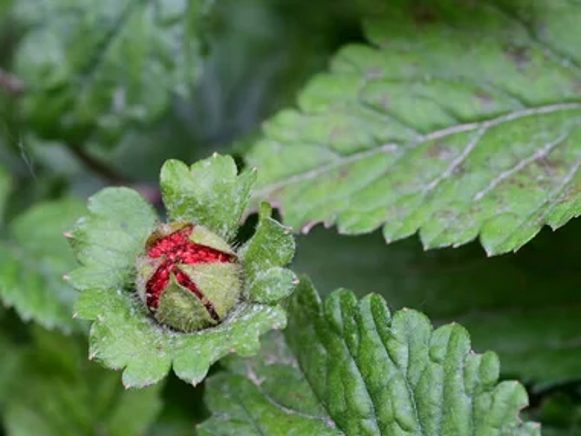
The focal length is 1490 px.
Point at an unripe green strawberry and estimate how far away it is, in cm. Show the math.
Position in the image: (188, 277)
Opposite edges: (161, 225), (214, 325)
Size in the image = sqrt((214 - 161)^2 + (325 - 225)^2) = 113 px
Actual size: about 1.2 cm
Distance = focal length * actual size / size in the image = 1490 * 1.2 / 113 = 15.8 cm
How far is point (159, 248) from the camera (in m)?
0.16
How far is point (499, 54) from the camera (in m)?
0.18
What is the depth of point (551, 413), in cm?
17.8
